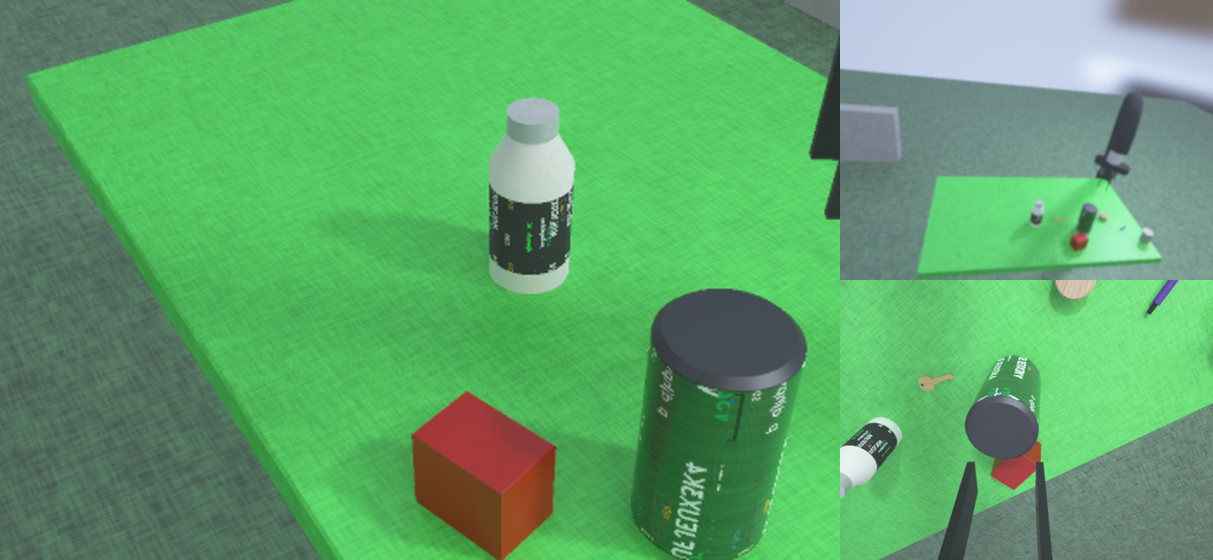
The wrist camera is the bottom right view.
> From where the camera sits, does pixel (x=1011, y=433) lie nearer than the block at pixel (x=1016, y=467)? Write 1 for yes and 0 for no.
1
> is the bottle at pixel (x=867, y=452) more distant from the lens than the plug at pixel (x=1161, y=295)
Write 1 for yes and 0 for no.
1
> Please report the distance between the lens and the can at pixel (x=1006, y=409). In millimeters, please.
225mm.
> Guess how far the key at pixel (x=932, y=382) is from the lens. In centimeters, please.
34.7cm.
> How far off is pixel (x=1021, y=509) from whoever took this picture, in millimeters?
1393mm.
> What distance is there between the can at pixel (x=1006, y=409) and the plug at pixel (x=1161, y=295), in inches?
7.9in.
